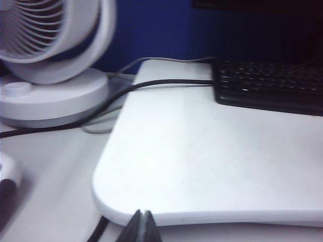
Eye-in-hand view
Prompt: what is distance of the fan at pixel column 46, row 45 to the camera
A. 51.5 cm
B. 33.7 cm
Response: B

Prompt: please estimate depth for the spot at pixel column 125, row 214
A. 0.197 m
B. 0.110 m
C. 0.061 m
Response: A

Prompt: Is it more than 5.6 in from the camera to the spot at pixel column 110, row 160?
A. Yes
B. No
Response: A

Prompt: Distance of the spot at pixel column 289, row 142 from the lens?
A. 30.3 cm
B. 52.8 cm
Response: A

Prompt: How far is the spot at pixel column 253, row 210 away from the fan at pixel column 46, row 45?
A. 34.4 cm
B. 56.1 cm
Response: A

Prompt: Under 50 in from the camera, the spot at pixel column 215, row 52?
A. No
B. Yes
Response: B

